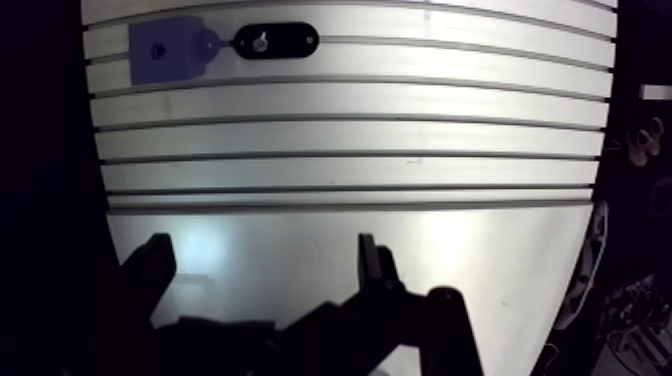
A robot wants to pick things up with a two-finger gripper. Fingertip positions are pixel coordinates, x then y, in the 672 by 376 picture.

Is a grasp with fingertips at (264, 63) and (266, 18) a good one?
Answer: Yes

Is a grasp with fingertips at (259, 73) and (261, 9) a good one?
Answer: Yes

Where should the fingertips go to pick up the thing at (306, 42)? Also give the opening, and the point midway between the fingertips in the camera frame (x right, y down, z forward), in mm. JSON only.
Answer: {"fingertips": [[271, 8], [285, 73]], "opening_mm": 85, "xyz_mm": [-66, -194, 442]}

